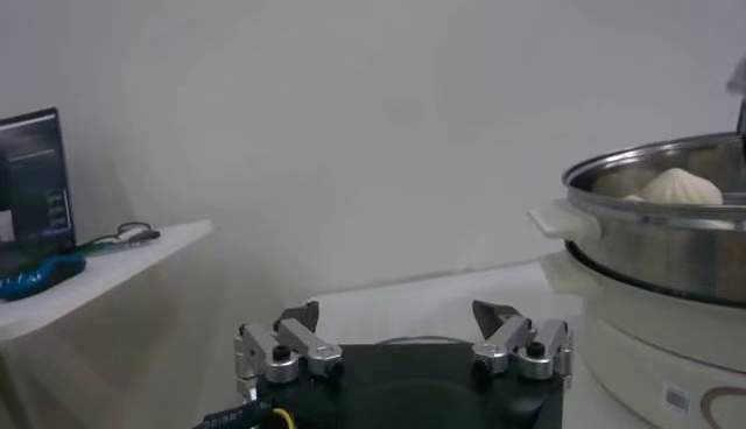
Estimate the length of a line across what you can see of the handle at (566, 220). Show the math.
Real size ≈ 5.9 cm
Opposite edges: (532, 220), (596, 220)
Size in pixels = 596 − 532 = 64 px
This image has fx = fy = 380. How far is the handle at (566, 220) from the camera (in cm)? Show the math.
Depth = focal length × real size ÷ size in pixels = 380 × 5.9 ÷ 64 = 35.0 cm
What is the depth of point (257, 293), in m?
0.799
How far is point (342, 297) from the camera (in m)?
0.739
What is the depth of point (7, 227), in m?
0.691
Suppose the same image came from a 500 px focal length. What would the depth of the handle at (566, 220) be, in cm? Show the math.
Depth = focal length × real size ÷ size in pixels = 500 × 5.9 ÷ 64 = 46.1 cm
